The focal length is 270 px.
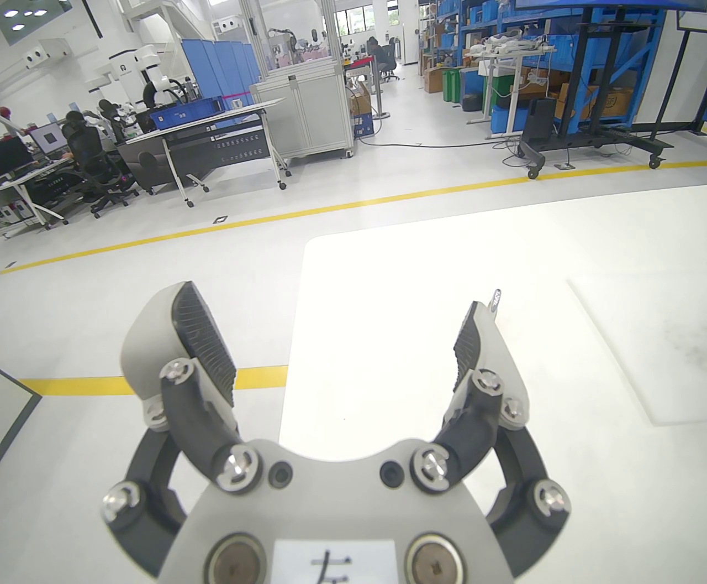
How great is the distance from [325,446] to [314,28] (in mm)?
3461

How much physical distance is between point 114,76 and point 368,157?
9.819 feet

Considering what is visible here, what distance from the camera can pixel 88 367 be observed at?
133.9cm

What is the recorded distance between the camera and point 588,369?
0.264m

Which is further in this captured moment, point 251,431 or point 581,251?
point 251,431

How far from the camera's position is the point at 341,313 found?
0.374m

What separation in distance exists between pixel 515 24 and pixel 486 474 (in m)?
4.620

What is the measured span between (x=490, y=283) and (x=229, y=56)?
6967 millimetres

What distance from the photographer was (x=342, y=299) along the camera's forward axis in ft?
1.289

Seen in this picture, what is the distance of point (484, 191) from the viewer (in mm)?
1849

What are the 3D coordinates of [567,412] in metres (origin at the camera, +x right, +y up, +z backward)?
(0.217, -0.116, -0.241)

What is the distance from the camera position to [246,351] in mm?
1236

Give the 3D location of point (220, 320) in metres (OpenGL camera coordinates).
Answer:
(-0.659, -0.149, -1.408)

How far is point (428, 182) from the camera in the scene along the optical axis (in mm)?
2101

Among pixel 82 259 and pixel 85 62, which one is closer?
pixel 82 259

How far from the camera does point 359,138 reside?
3.227 metres

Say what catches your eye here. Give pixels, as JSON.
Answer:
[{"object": "flat white sheet", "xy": [652, 343]}]

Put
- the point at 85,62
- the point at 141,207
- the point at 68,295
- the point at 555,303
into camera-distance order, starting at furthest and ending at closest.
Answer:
1. the point at 85,62
2. the point at 141,207
3. the point at 68,295
4. the point at 555,303
